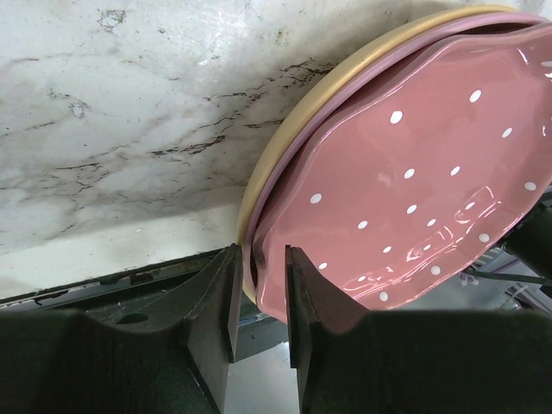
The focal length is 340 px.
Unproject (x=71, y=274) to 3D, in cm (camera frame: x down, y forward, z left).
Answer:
(2.9, 15.4, 9.6)

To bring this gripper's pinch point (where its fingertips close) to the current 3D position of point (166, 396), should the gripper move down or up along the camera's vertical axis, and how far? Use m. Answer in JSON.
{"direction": "down", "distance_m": 0.016}

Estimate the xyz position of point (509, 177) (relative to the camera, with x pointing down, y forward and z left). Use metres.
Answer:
(-0.022, 0.212, -0.146)

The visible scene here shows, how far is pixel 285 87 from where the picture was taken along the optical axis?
142 millimetres

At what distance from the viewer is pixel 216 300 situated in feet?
0.330

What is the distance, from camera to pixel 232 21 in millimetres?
115

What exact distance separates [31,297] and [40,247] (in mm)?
38

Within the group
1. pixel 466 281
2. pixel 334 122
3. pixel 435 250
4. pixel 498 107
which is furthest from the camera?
pixel 466 281

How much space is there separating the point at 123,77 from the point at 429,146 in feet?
0.447

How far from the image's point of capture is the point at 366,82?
12.0cm

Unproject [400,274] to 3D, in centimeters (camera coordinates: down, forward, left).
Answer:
(4.6, 24.5, -8.8)

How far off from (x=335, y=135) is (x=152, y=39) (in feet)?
0.237

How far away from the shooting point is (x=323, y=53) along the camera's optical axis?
0.139 metres

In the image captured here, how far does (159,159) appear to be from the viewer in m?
0.137

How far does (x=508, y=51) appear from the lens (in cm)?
13.8

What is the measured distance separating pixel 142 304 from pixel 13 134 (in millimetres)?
114

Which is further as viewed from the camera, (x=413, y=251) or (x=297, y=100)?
(x=413, y=251)

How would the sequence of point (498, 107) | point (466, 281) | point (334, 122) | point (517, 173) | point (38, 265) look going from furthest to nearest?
point (466, 281)
point (517, 173)
point (498, 107)
point (38, 265)
point (334, 122)

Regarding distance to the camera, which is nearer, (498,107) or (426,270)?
(498,107)

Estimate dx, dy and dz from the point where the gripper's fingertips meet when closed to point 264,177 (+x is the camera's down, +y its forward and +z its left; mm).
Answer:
(-32, -19, -1)

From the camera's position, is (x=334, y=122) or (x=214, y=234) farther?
(x=214, y=234)

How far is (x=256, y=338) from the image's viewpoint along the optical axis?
284mm

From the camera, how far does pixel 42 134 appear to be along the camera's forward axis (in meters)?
0.111

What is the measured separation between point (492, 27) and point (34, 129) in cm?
17.1

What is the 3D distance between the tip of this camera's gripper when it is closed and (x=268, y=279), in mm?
26

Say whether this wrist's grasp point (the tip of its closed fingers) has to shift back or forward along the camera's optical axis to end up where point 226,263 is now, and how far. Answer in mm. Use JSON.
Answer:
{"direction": "back", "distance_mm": 31}

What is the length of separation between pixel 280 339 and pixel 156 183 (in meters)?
0.216
